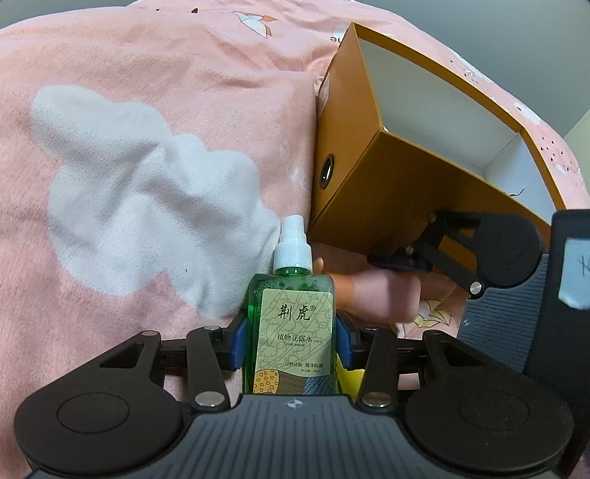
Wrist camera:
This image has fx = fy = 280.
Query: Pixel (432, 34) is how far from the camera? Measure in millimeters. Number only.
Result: 1423
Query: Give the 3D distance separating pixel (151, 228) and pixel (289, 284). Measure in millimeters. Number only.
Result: 69
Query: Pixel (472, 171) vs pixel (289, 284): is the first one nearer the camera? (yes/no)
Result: no
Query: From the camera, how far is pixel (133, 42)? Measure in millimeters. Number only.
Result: 137
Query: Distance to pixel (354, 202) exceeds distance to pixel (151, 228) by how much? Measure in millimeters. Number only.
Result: 65
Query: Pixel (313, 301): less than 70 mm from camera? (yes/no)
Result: no
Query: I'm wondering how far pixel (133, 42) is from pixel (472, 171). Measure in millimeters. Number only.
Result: 453
